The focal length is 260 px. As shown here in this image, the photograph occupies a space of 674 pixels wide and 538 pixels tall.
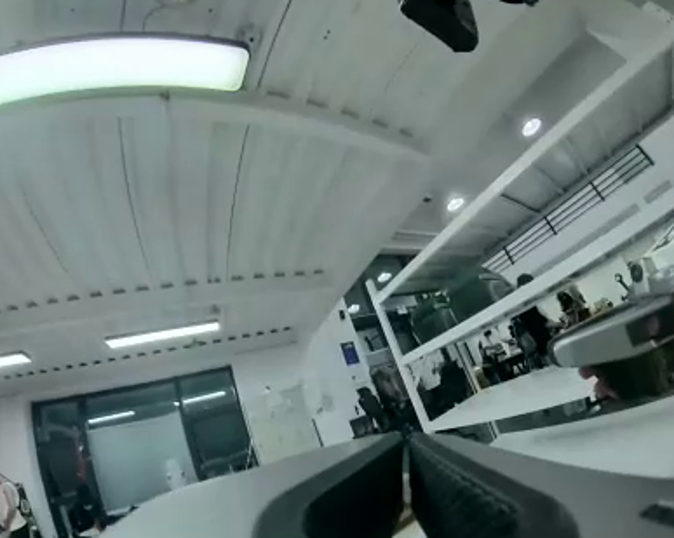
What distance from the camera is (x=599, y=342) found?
155mm

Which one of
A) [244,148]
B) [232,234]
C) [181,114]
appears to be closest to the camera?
[181,114]

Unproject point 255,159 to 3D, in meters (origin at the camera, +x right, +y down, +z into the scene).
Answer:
(-0.603, -0.790, 1.890)

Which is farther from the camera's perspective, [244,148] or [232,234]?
[232,234]

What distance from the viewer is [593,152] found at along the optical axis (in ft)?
2.72

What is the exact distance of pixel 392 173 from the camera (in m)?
2.37

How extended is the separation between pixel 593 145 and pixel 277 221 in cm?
244.8

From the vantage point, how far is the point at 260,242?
2.80m

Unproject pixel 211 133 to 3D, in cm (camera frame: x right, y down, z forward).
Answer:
(-81.4, -86.2, 160.1)

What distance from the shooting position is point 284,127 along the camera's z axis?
1.71 m

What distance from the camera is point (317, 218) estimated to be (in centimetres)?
271.1

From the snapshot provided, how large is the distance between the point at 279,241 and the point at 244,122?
1405 millimetres

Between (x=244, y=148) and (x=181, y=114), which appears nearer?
(x=181, y=114)

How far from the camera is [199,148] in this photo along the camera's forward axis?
5.474ft

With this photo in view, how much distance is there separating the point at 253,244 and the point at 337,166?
3.974 feet

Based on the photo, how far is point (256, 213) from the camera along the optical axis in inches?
94.20

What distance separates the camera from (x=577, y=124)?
64.5 centimetres

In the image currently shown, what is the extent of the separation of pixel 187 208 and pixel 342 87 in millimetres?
1467

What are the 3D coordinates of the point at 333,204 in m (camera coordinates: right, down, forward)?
(-0.043, -0.627, 2.586)

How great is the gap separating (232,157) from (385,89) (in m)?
1.12

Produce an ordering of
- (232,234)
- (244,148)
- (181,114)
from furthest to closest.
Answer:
(232,234) > (244,148) > (181,114)

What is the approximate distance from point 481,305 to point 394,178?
1.59 metres
